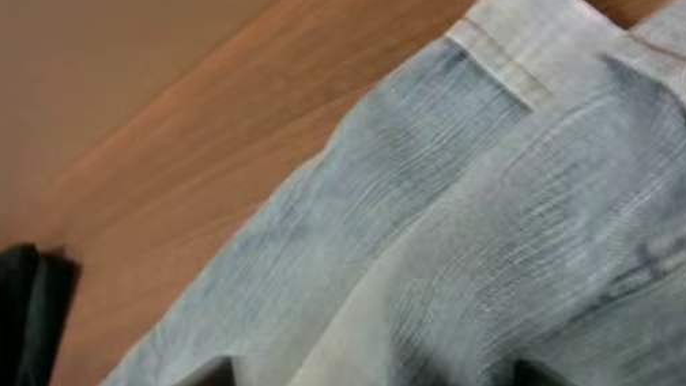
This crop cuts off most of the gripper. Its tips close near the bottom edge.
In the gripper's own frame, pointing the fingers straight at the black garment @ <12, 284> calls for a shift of 319 millimeters left and 136 millimeters down.
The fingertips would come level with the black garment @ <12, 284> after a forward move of 240 millimeters.
